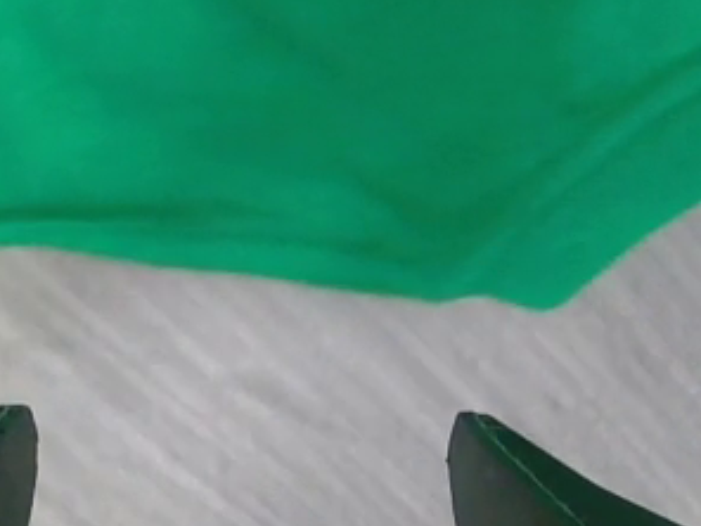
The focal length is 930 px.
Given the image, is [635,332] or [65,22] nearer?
[65,22]

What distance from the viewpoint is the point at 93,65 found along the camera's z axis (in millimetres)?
175

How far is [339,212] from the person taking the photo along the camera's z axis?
0.627 feet

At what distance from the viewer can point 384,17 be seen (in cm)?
17.7

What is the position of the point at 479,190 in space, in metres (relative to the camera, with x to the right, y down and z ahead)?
(0.026, -0.014, 0.192)

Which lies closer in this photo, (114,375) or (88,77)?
(88,77)

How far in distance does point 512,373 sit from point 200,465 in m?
0.076

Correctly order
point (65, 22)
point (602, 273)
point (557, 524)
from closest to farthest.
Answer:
1. point (557, 524)
2. point (65, 22)
3. point (602, 273)

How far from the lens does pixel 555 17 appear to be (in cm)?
18.0

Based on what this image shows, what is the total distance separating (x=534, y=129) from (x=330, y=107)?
0.040 meters

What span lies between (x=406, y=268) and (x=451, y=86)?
0.039 metres

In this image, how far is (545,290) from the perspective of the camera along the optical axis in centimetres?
20.3

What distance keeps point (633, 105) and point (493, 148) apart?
0.091 ft

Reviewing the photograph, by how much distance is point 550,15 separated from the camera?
17.9cm

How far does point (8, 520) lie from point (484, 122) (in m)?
0.115

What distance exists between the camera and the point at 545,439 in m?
0.223

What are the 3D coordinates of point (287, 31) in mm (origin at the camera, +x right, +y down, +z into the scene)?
(-12, -43, 176)

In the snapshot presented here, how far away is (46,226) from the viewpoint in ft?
0.613

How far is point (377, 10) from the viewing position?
17.6cm

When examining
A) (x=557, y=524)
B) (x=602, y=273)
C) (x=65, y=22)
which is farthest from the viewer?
(x=602, y=273)

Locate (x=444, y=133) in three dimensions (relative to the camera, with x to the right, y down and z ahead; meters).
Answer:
(0.018, -0.025, 0.187)

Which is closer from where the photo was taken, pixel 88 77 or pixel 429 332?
pixel 88 77

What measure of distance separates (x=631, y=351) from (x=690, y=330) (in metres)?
0.013
